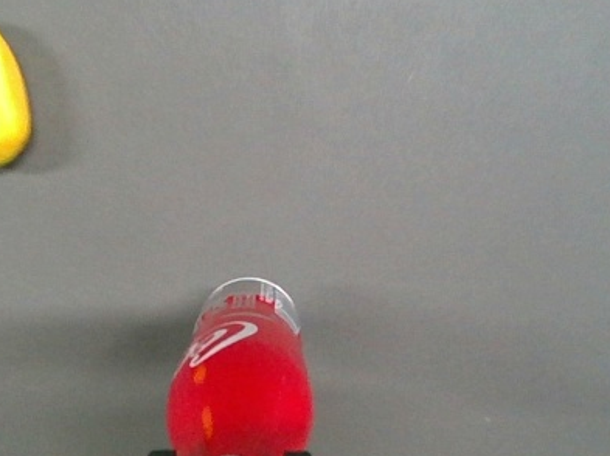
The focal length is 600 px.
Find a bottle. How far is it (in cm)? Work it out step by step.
Position in the image: (239, 391)
Opposite edges: (171, 440), (306, 440)
Apparent size = 306 - 171 = 135 px
Physical size: about 4.1 cm
Depth = focal length * physical size / apparent size = 600 * 4.1 / 135 = 18.2 cm
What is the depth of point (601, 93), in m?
0.34
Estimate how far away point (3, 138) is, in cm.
30.9
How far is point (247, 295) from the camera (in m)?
0.28
